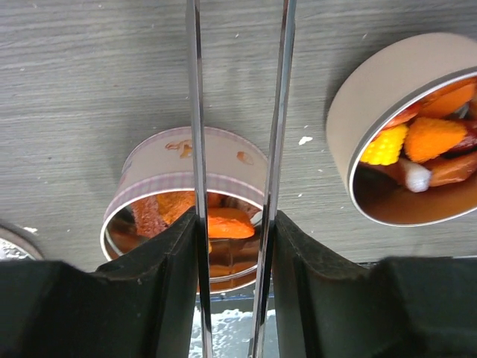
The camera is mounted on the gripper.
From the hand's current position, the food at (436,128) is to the right.
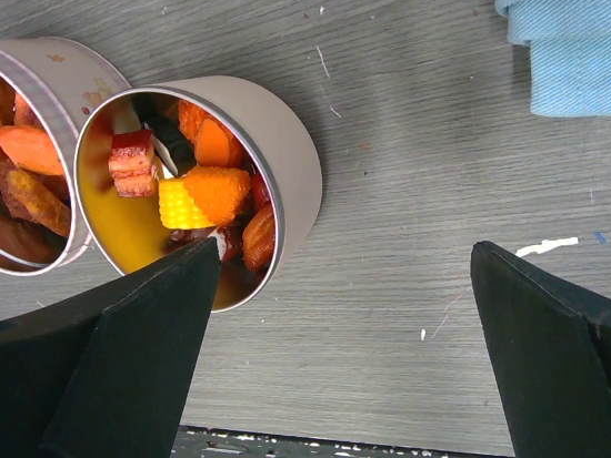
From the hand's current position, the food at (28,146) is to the left.
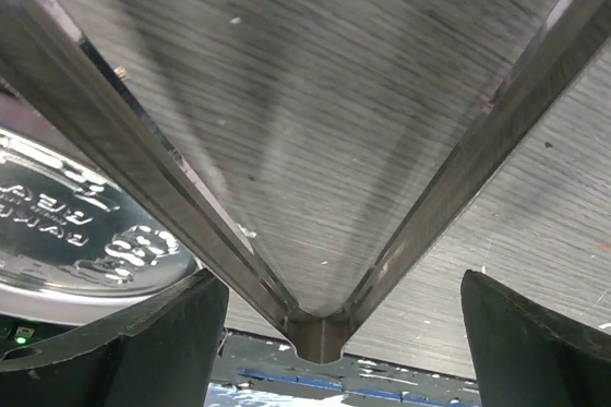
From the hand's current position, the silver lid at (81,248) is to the left.
